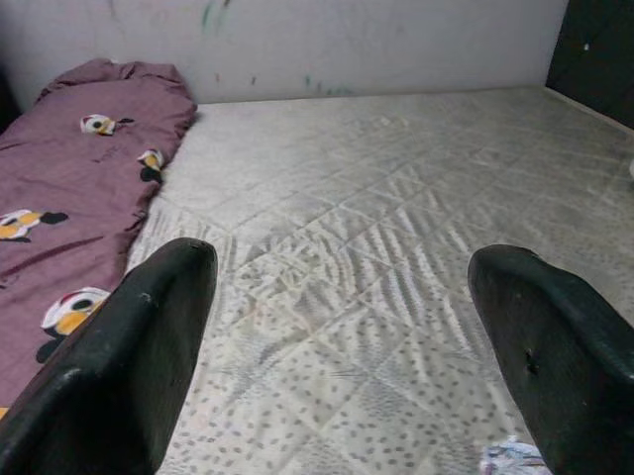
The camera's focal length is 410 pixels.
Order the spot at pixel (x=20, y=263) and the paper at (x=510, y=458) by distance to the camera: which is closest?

The paper at (x=510, y=458).

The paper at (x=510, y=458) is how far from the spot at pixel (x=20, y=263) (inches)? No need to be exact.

~29 inches.

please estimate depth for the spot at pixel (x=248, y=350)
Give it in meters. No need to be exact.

~0.52 meters.

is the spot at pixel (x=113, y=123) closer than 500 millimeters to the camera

No.

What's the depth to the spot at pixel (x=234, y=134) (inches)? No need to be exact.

~44 inches.

